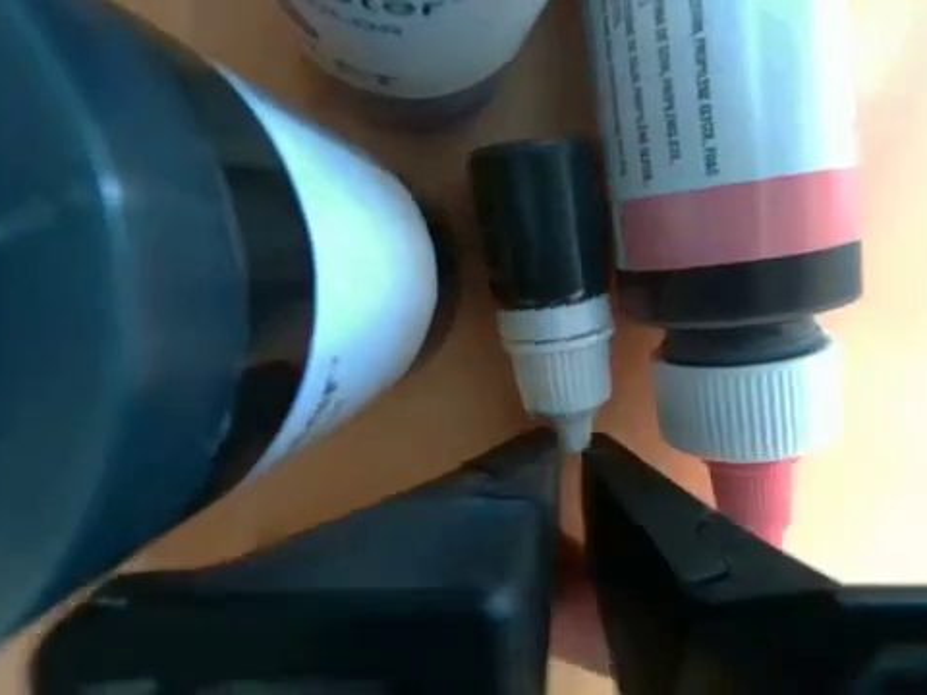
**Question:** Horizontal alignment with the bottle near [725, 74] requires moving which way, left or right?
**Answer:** right

